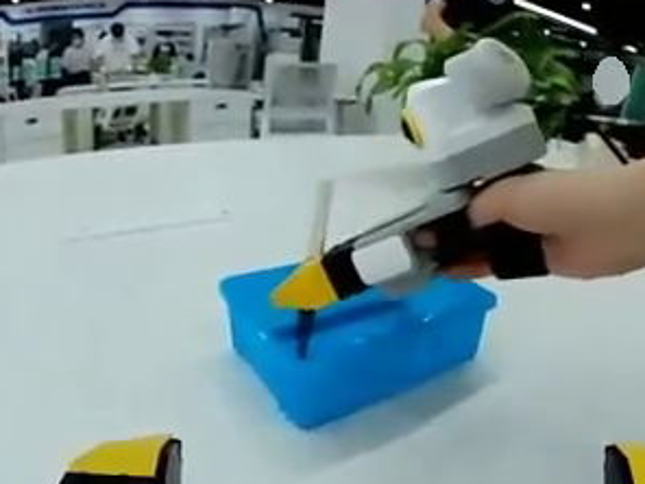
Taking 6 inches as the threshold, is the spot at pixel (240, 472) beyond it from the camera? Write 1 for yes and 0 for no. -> 1
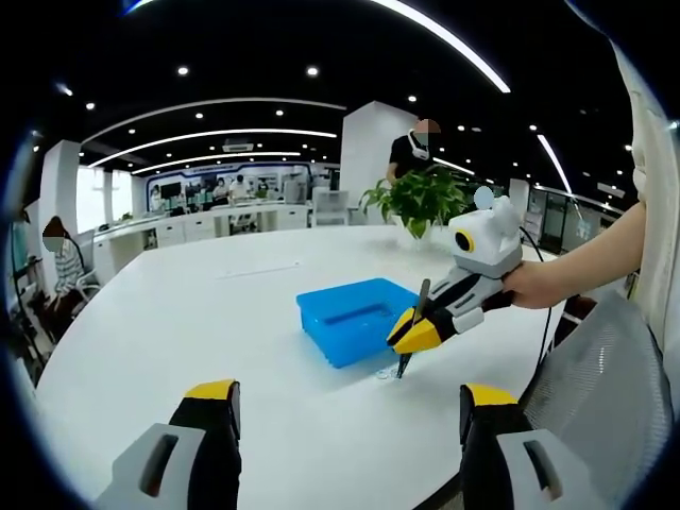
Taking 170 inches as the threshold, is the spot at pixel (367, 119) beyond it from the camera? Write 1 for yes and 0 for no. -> 0
